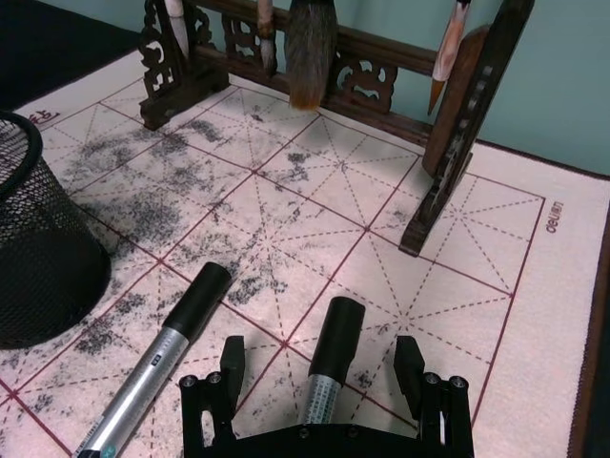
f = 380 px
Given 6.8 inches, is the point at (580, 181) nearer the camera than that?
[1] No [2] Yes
[1]
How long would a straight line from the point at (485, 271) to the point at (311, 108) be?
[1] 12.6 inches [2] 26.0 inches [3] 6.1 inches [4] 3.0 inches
[3]
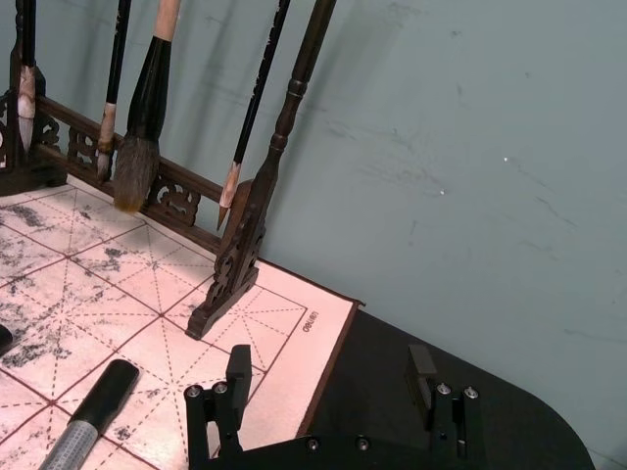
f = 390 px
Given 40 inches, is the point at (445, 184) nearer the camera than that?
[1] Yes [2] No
[1]
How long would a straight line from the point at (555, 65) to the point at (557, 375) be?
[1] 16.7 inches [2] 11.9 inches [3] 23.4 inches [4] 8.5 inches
[2]
